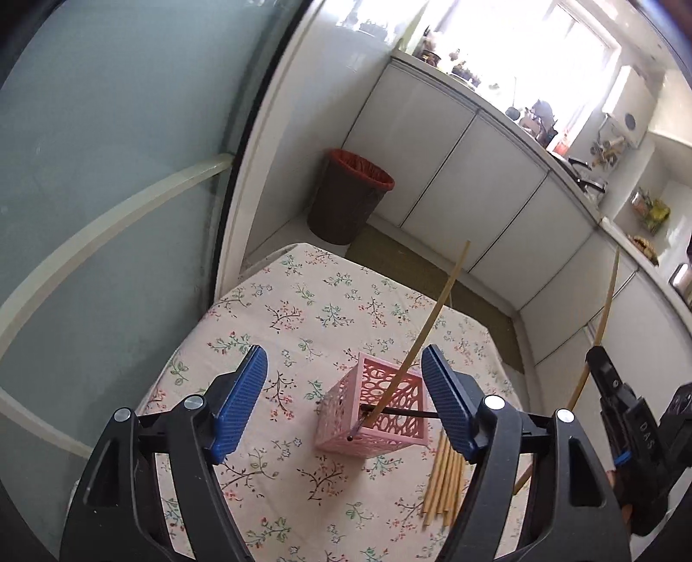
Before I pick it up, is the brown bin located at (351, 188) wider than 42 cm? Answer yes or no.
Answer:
no
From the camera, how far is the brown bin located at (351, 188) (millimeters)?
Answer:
839 mm
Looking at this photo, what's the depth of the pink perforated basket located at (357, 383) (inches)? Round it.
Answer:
8 in
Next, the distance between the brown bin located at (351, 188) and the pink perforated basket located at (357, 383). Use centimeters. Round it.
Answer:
74 cm
